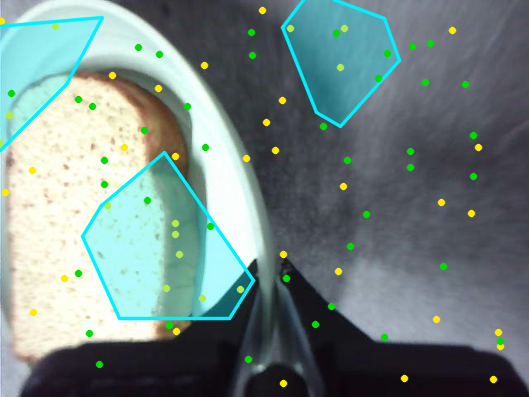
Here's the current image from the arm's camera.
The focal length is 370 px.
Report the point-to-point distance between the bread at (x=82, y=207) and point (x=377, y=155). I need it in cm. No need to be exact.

Approximately 13 cm.

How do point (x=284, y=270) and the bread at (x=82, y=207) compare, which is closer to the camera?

Point (x=284, y=270).

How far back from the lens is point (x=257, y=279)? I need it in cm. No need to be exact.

Approximately 11 cm.

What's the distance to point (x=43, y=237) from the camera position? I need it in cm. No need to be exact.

Approximately 18 cm.

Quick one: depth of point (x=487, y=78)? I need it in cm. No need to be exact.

Approximately 12 cm.

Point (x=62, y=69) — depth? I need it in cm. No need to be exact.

Approximately 18 cm.

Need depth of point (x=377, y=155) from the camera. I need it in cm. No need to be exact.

Approximately 14 cm.

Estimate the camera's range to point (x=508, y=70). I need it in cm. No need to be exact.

Approximately 12 cm.

